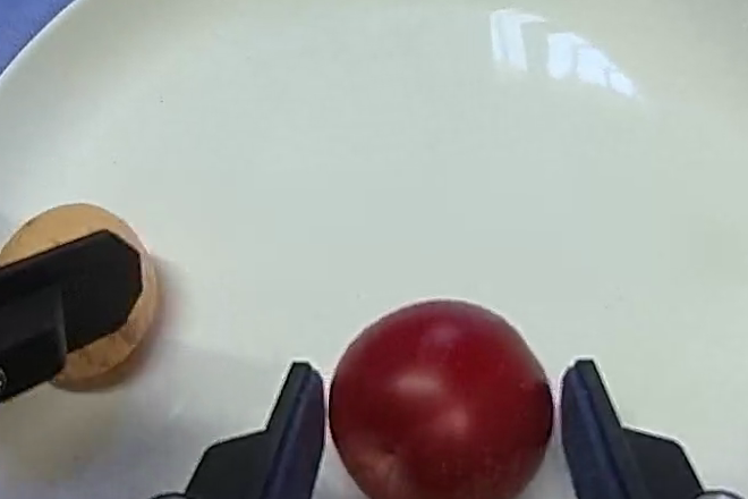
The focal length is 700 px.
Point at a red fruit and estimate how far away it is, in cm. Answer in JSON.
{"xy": [441, 413], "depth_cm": 10.8}
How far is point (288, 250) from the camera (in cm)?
17.5
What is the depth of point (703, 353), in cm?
14.7
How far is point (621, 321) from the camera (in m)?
0.15
